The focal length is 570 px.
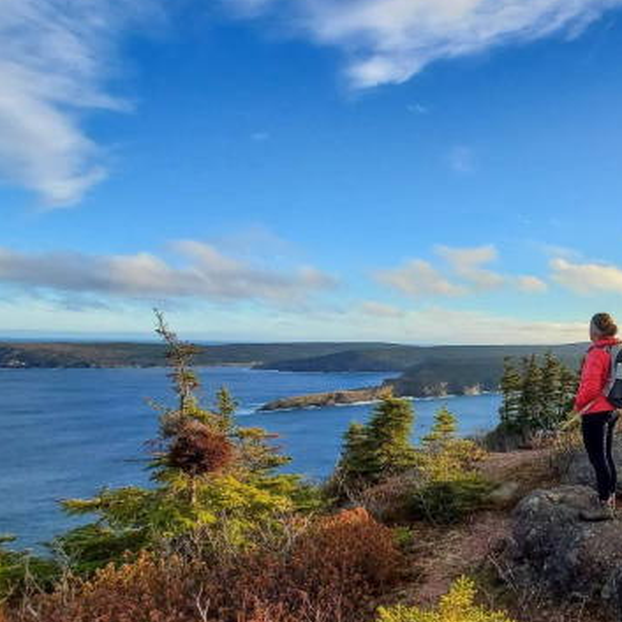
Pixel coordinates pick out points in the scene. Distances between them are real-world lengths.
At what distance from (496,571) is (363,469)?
6.86 m

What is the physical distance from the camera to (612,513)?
6.15 meters

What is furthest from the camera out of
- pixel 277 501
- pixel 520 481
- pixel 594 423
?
pixel 520 481

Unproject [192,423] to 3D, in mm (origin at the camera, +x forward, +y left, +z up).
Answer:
(6986, 1342, -1379)

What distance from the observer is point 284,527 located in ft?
23.9

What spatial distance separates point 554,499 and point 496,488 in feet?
10.7

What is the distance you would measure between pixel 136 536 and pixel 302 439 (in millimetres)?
35332

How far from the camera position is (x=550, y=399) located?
83.5 ft

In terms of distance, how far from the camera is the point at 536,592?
5560mm

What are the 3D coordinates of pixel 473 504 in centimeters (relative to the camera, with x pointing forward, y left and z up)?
(889, -266, -322)

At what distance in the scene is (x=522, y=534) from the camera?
6.47 m

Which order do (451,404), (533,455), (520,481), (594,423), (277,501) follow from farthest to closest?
1. (451,404)
2. (533,455)
3. (520,481)
4. (277,501)
5. (594,423)

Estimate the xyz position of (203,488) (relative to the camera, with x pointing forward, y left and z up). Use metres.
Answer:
(7.35, 1.30, -2.28)

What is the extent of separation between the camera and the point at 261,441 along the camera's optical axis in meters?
11.5

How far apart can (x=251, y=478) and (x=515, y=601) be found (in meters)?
4.51

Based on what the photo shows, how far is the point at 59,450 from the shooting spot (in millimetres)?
38624

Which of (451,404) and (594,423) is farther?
(451,404)

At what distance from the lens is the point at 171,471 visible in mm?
7311

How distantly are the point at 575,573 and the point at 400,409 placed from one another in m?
7.60

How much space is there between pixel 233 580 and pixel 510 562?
3162 mm

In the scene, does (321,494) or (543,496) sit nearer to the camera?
(543,496)

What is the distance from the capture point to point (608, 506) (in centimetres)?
623

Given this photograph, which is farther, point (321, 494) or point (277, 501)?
point (321, 494)
